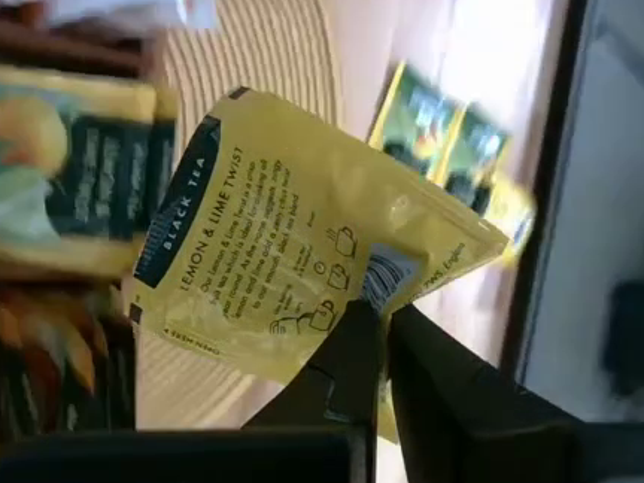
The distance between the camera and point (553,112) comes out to 0.407 m.
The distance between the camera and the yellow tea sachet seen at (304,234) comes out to 0.113 m.
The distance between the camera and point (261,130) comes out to 0.113 m.
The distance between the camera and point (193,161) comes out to 0.115 m.
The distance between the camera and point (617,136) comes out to 2.213 m.
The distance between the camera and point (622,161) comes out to 2.271 m.
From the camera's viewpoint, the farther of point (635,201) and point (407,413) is point (635,201).
